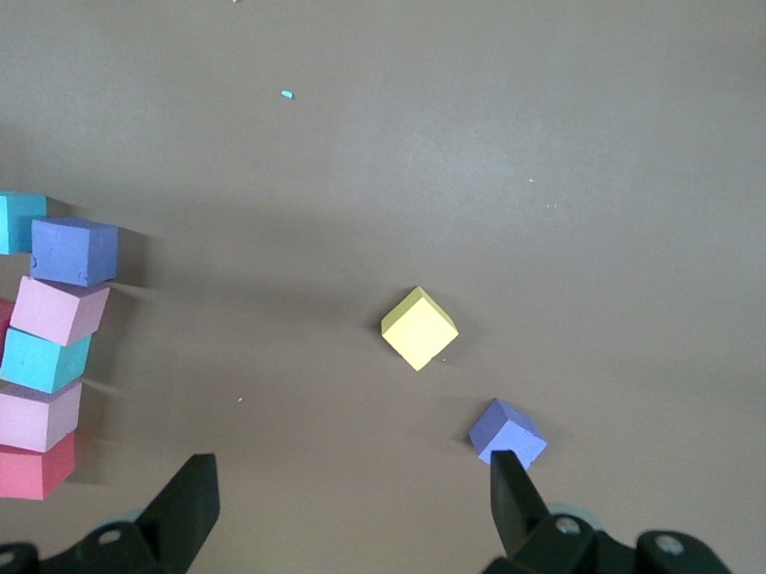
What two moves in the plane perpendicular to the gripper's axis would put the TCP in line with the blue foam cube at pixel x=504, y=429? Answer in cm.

15.0 right, then 14.3 down

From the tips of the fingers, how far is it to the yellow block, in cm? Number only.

34.2

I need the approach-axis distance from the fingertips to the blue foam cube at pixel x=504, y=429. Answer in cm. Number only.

34.9

